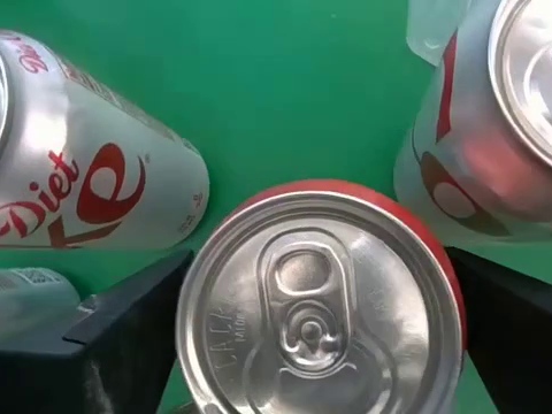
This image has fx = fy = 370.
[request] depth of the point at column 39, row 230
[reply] 0.110 m
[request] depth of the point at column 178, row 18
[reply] 0.232 m
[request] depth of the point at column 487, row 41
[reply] 0.074 m
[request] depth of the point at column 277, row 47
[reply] 0.215 m
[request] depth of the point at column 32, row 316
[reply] 0.174 m
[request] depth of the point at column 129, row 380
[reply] 0.073 m
